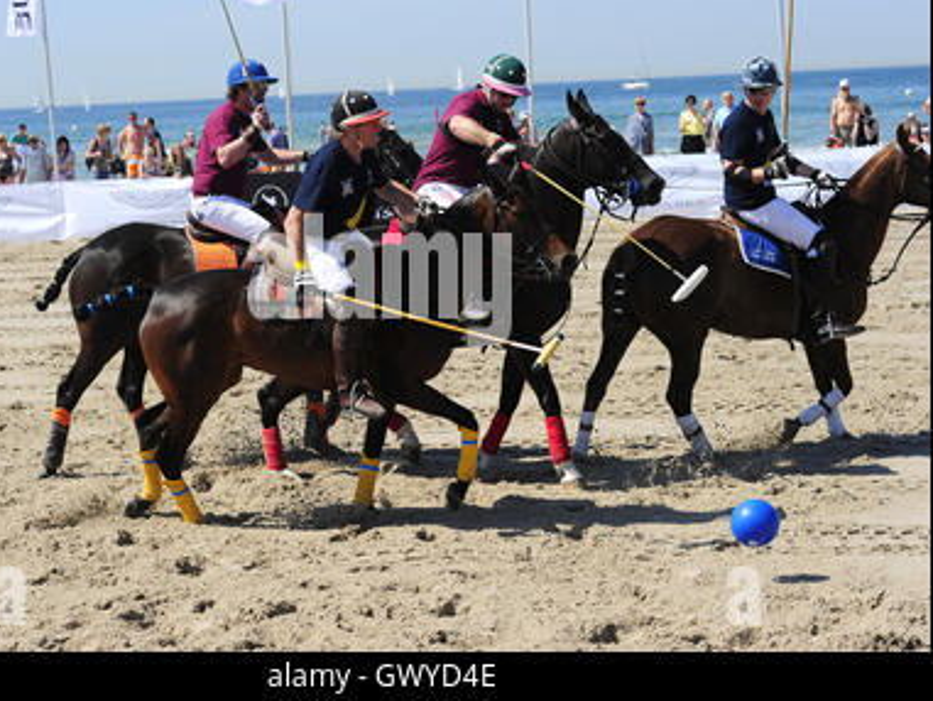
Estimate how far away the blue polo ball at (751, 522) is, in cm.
671.1
